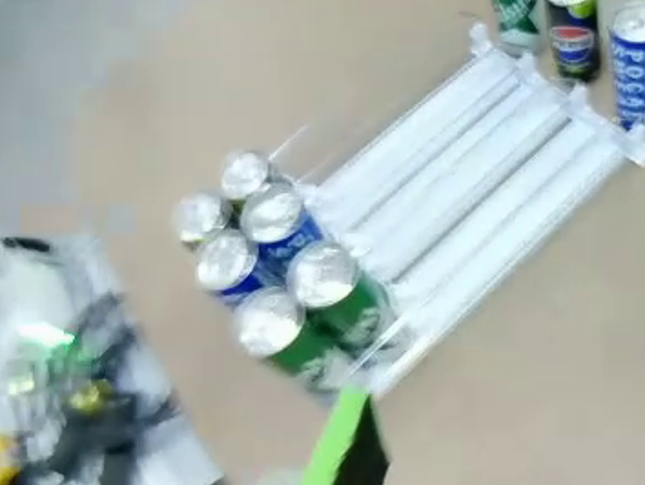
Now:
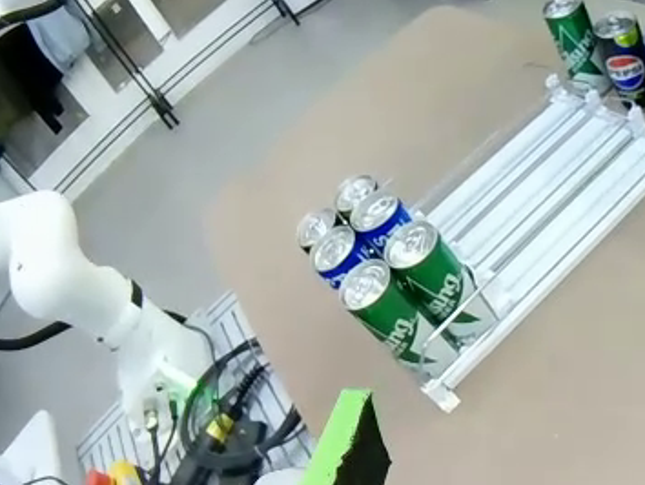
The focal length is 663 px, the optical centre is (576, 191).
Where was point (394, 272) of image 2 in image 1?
[307, 312]
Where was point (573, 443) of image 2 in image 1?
out of view
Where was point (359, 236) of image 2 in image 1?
[254, 246]
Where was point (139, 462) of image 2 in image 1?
[6, 433]
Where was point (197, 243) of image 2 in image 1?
[56, 120]
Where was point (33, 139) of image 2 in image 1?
out of view
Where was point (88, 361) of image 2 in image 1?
out of view
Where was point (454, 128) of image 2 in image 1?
[357, 70]
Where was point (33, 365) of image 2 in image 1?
out of view
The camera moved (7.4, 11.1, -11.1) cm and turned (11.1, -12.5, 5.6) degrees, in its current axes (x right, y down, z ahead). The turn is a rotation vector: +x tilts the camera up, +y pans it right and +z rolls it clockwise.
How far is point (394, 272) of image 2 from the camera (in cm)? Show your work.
Same point in image 1: (307, 312)
Lens distortion: too large to triangulate
Estimated depth ~ 55.3 cm
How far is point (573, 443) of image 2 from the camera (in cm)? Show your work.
Same point in image 1: out of view, so can't triangulate
Estimated depth ~ 53.3 cm
